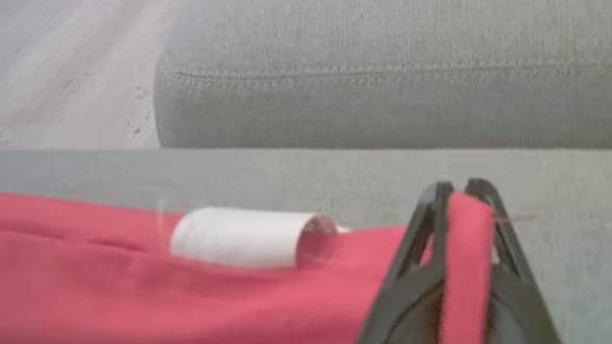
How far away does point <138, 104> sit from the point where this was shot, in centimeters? 103.4 cm.
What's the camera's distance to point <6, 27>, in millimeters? 1402 mm.
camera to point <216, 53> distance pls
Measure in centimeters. It's about 42.2 cm away.
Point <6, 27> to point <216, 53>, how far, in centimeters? roughly 117.6 cm
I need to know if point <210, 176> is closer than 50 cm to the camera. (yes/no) yes
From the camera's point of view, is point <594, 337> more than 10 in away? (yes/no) no
